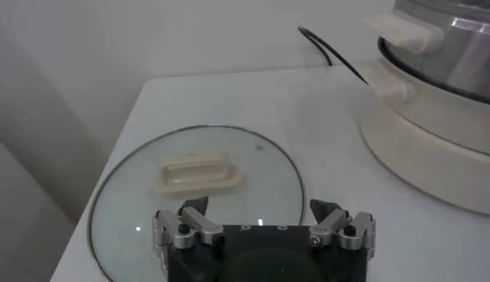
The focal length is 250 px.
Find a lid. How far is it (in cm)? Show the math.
Location: (264, 201)
Opposite edges: (88, 240), (286, 155)
Span in the image = √((286 − 88)² + (240 − 155)²) = 215 px
Physical span ≈ 28.0 cm
Distance from the camera = focal length × physical span / span in the image = 250 × 28.0 / 215 = 32.6 cm
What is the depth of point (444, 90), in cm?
26.2
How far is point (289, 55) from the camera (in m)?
0.60
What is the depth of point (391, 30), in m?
0.27
